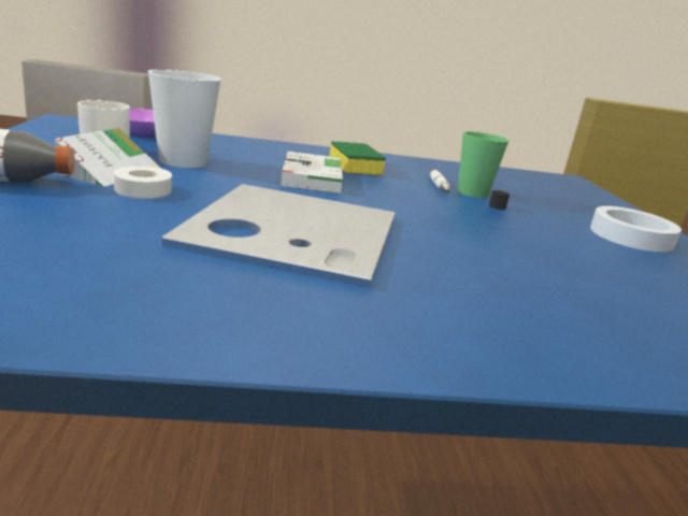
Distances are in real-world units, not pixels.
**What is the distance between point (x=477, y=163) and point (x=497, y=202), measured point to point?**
2.6 inches.

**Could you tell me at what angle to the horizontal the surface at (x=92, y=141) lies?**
32°.

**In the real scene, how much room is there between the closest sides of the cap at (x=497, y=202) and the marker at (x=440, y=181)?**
2.2 inches.

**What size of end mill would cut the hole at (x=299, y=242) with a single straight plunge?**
0.8 inches.

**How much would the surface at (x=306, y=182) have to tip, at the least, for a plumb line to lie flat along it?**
0°.

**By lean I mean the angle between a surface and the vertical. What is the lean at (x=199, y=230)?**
90°.

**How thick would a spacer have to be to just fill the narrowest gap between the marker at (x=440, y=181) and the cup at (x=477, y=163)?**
0.6 inches.

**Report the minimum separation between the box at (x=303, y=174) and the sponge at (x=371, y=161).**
0.3 inches.

